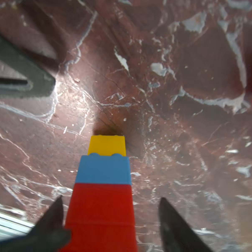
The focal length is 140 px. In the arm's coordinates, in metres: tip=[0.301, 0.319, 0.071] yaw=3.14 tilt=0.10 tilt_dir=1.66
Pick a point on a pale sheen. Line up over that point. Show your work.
Pale sheen: at (69, 91)
Spot straight below the gripper: (110, 143)
Gap right in the image: about -0.034 m
Gap up in the image: about 0.052 m
Image right, in the arm's axes = (cos(yaw), sin(yaw)) = (cos(3.14), sin(3.14)) = (-1.000, 0.002)
Image up, in the arm's axes = (-sin(yaw), cos(yaw)) = (-0.002, -1.000)
Move = gap right * image right + gap up * image up = -0.034 * (-1.000, 0.002) + 0.052 * (-0.002, -1.000) = (0.034, -0.052) m
Goal = tip + move = (0.301, 0.319) + (0.034, -0.052) = (0.335, 0.267) m
Length of the move = sqrt(0.034^2 + (-0.052)^2) = 0.062 m
Lined up before the move (within 0.02 m)? 0.062 >= 0.02, so no
